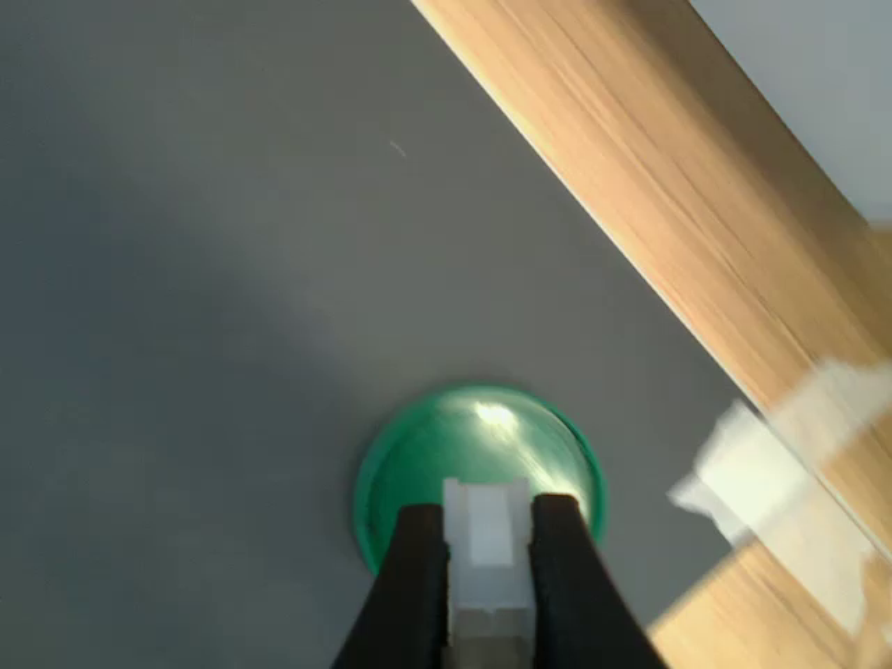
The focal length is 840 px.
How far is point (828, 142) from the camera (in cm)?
28.6
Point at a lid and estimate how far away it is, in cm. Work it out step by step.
Position in the image: (420, 466)
Endpoints: (356, 492), (590, 448)
Size in the image = sqrt((590 - 356)^2 + (492 - 448)^2) = 238 px
Physical size ≈ 8.4 cm
Depth = focal length * physical size / size in the image = 840 * 8.4 / 238 = 29.6 cm
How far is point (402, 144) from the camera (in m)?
0.289
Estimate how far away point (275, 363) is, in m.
0.287
